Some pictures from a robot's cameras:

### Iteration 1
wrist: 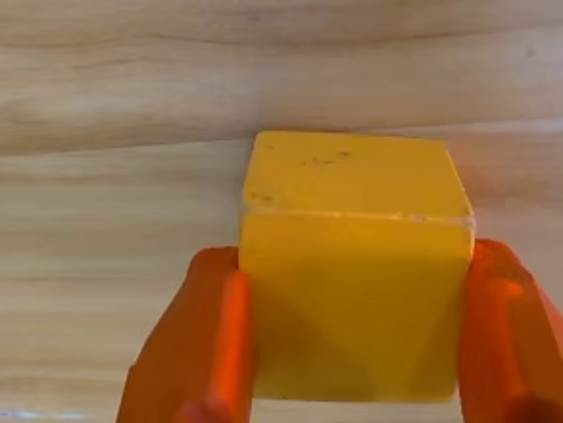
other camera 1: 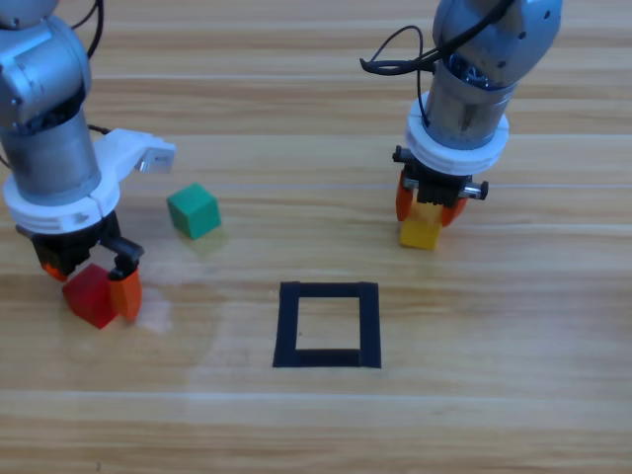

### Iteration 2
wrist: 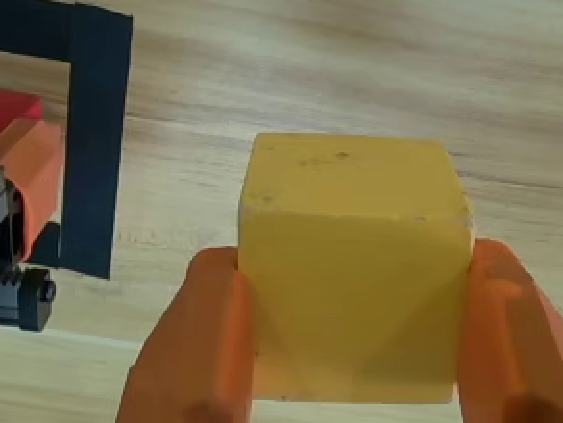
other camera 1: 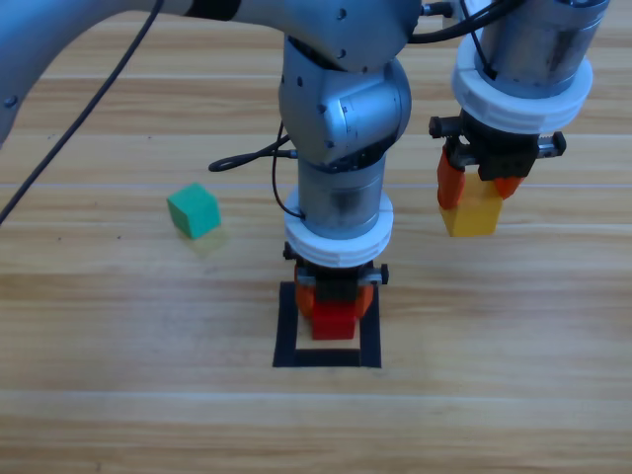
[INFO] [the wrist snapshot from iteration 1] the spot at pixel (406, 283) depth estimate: 13.1 cm
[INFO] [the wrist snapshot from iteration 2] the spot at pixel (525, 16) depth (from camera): 25.0 cm
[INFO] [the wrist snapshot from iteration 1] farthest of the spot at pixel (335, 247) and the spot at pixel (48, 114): the spot at pixel (48, 114)
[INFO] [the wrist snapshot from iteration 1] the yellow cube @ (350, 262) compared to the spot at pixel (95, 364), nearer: the yellow cube @ (350, 262)
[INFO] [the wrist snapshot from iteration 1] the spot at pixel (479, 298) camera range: 12.5 cm
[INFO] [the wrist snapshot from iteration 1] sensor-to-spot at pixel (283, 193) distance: 13.3 cm
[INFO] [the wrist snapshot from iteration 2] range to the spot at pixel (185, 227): 28.9 cm
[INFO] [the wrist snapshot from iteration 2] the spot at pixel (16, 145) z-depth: 22.5 cm
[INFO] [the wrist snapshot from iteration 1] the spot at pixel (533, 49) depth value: 14.7 cm
